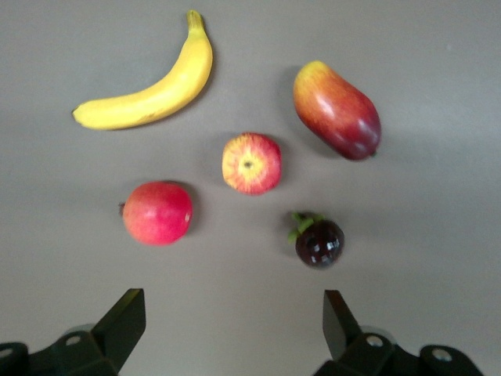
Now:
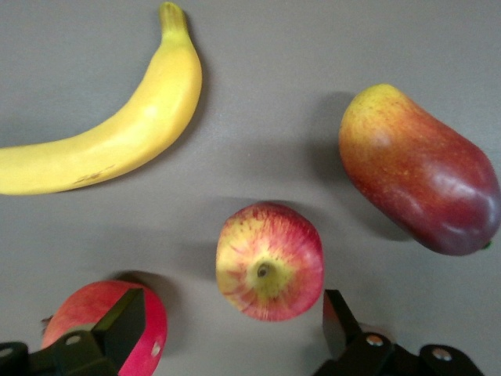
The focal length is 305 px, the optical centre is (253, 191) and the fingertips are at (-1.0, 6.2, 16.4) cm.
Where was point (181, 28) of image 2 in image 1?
[200, 26]
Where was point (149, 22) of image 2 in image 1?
[180, 21]
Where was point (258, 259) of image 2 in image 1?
[244, 157]
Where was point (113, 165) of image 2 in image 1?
[162, 108]
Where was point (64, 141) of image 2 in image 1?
[133, 94]
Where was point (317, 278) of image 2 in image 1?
[277, 168]
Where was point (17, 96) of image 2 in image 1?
[96, 68]
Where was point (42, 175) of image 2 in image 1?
[119, 115]
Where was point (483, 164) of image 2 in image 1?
[367, 106]
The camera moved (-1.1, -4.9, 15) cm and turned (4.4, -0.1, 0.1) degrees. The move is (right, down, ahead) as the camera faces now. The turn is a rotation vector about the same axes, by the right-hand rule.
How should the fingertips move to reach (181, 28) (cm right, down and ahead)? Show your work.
Same point in image 1: (200, 26)
Lens distortion: small
With the camera's turn undone = (200, 26) rotated by (-4.4, 0.1, -0.1) degrees = (202, 55)
Disparity in y = 55 - 28 = 27 px
Pixels from centre = 55 - 191 = -136 px
Depth = (focal length * move down - pixels from centre * move ahead) / disparity = (305 * (-4.9) - (-136) * 15) / 27 = (-1494.5 - (-2040)) / 27 = 545.5 / 27 = 20.2 cm
Right of the camera = (x - centre x) * depth / focal length = (181 - 253) * 20.2 / 305 = -4.8 cm
Down from the camera = (y - centre y) * depth / focal length = (28 - 191) * 20.2 / 305 = -10.8 cm
Offset = (right, down, depth) - fingertips = (-4.8, -10.8, 20.2) - (-1.0, 6.2, 16.4) = (-3.8, -17.0, 3.8) cm
Between the fingers? no
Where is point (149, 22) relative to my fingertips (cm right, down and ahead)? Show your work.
Same point in image 1: (180, 21)
Lens distortion: small
With the camera's turn undone = (180, 21) rotated by (-4.4, 0.1, -0.1) degrees = (183, 51)
Disparity in x = 183 - 149 = 34 px
Pixels from centre = 183 - 253 = -70 px
Depth = (focal length * move right - pixels from centre * move ahead) / disparity = (305 * (-1.1) - (-70) * 15) / 34 = (-335.5 - (-1050)) / 34 = 714.5 / 34 = 21.0 cm
Right of the camera ≈ -7.2 cm
Down from the camera ≈ -11.8 cm
Offset = (right, down, depth) - fingertips = (-7.2, -11.8, 21.0) - (-1.0, 6.2, 16.4) = (-6.2, -18.0, 4.6) cm
Between the fingers? no
